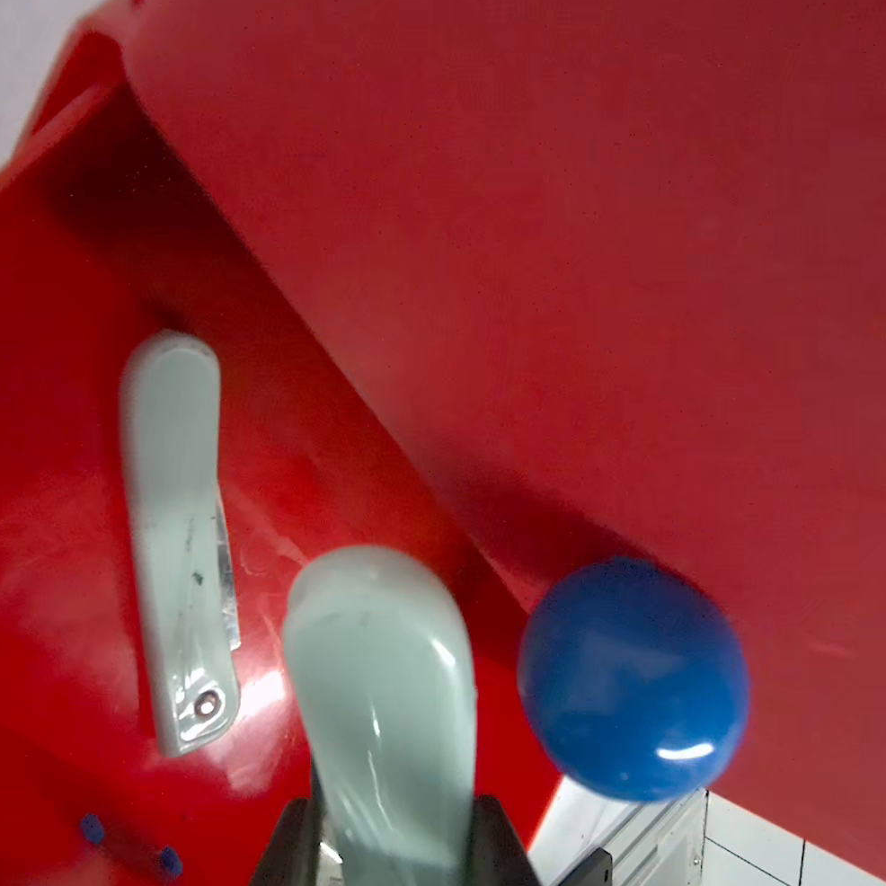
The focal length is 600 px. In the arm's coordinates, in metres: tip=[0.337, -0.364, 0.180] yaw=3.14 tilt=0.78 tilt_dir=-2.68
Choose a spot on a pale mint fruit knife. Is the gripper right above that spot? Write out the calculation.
Pale mint fruit knife: at (380, 685)
Going straight down, the gripper lands at: (367, 821)
Offset right in the picture: about -0.007 m (measured parallel to the ground, though from here the point appears right of the landing spot)
Offset up in the picture: about 0.027 m
Picture right, in the arm's axes = (cos(yaw), sin(yaw)) = (cos(3.14), sin(3.14)) = (-1.000, 0.002)
Picture up, in the arm's axes = (-sin(yaw), cos(yaw)) = (-0.002, -1.000)
Move = offset right * picture right + offset up * picture up = -0.007 * (-1.000, 0.002) + 0.027 * (-0.002, -1.000) = (0.007, -0.027) m
New position = tip + move = (0.337, -0.364) + (0.007, -0.027) = (0.344, -0.391) m
Length of the move = sqrt(0.007^2 + (-0.027)^2) = 0.028 m
Lined up (within 0.02 m)? 0.028 >= 0.02, so no
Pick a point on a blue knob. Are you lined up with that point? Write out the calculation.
Blue knob: at (632, 675)
Going straight down, the gripper lands at: (367, 821)
Offset right in the picture: about 0.011 m
Offset up in the picture: about 0.032 m
Picture right, in the arm's axes = (cos(yaw), sin(yaw)) = (cos(3.14), sin(3.14)) = (-1.000, 0.002)
Picture up, in the arm's axes = (-sin(yaw), cos(yaw)) = (-0.002, -1.000)
Move = offset right * picture right + offset up * picture up = 0.011 * (-1.000, 0.002) + 0.032 * (-0.002, -1.000) = (-0.011, -0.032) m
New position = tip + move = (0.337, -0.364) + (-0.011, -0.032) = (0.326, -0.396) m
Length of the move = sqrt((-0.011)^2 + (-0.032)^2) = 0.034 m
Lined up (within 0.02 m)? 0.034 >= 0.02, so no
